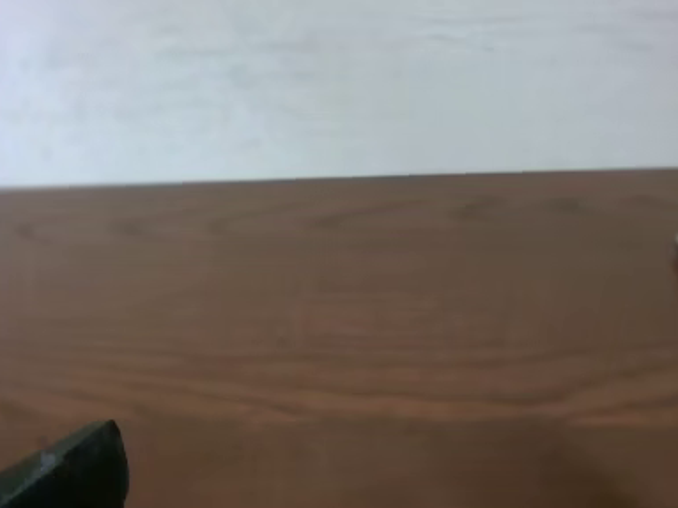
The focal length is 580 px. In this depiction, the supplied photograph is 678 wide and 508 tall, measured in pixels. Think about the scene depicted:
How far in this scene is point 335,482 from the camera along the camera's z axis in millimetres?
293

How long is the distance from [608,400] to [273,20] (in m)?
0.43

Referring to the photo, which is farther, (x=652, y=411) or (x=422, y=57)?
(x=422, y=57)

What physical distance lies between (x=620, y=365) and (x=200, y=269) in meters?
0.33

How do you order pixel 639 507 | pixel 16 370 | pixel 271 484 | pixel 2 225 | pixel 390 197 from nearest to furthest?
pixel 639 507
pixel 271 484
pixel 16 370
pixel 390 197
pixel 2 225

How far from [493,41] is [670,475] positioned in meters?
0.39

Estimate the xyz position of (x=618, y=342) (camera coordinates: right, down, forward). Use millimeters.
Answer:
(179, 57, 349)

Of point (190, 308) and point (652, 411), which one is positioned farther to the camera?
point (190, 308)

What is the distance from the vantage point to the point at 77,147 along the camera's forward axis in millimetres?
647

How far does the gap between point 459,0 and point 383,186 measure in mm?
190

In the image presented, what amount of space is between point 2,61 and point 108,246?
236 mm

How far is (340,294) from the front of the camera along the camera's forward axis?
43.6 centimetres

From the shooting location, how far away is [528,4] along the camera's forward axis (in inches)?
19.18

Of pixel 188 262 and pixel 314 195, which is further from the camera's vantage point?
pixel 314 195

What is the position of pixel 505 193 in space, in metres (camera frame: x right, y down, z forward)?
(0.163, -0.059, 0.547)

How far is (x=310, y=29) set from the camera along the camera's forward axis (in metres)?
0.54

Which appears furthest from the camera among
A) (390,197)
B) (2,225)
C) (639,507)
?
(2,225)

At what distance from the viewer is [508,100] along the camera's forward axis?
532 millimetres

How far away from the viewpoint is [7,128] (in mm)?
652

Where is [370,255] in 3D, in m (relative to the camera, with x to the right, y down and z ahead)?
(0.028, 0.001, 0.480)

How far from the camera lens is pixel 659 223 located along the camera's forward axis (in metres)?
0.47

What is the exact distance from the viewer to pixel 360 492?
0.28 meters

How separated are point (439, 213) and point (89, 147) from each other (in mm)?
383
